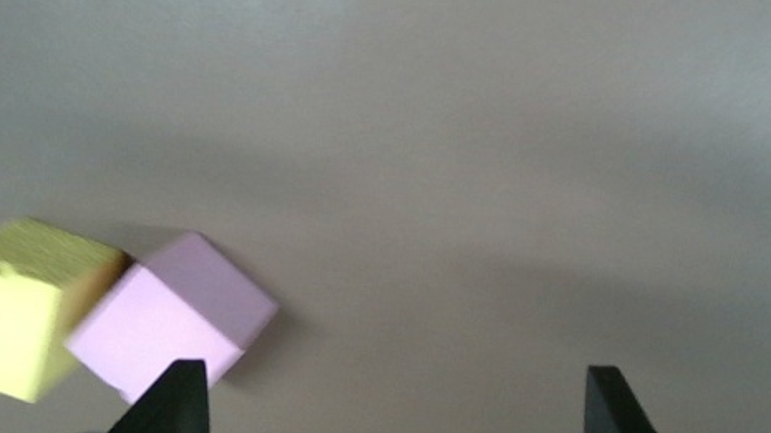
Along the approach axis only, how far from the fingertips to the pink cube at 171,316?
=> approx. 13.6 centimetres
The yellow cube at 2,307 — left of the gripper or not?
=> yes
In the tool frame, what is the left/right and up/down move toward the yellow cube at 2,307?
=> 19.9 centimetres left, 2.3 centimetres down
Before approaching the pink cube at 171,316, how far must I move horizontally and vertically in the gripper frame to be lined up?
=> 11.6 centimetres left, 2.5 centimetres down
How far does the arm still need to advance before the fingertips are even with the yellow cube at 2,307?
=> approx. 14.0 centimetres
